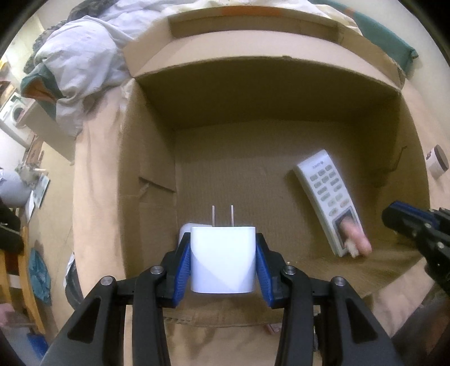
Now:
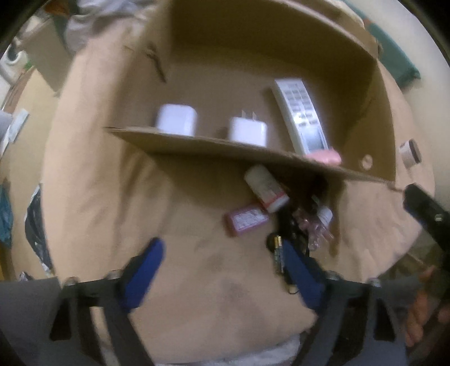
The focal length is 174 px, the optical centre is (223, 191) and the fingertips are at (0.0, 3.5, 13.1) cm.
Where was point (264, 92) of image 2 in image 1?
[287, 177]
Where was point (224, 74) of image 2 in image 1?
[238, 166]
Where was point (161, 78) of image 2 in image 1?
[169, 191]
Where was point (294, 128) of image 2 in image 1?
[325, 220]
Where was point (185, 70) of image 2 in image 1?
[193, 169]
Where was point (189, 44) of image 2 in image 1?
[189, 129]
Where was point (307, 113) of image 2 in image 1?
[337, 195]
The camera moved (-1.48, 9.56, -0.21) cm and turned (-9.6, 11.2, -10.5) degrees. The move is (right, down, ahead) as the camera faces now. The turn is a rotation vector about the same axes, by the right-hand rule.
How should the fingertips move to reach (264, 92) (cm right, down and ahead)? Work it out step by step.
Same point in image 1: (287, 177)
Lens distortion: too large to triangulate
Estimated depth ≈ 20.0 cm
Right of the camera ≈ 5.5 cm
Down from the camera ≈ -13.2 cm
Offset = (right, down, depth) − fingertips = (5.5, -13.2, 20.0) − (0.0, 3.5, 13.1) = (5.5, -16.7, 6.9) cm
Would the fingertips close on that exact spot? no
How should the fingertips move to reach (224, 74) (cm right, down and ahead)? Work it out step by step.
Same point in image 1: (238, 166)
Lens distortion: too large to triangulate
Estimated depth ≈ 19.3 cm
Right of the camera ≈ 0.2 cm
Down from the camera ≈ -15.6 cm
Offset = (right, down, depth) − fingertips = (0.2, -15.6, 19.3) − (0.0, 3.5, 13.1) = (0.2, -19.1, 6.2) cm
Would the fingertips close on that exact spot? no
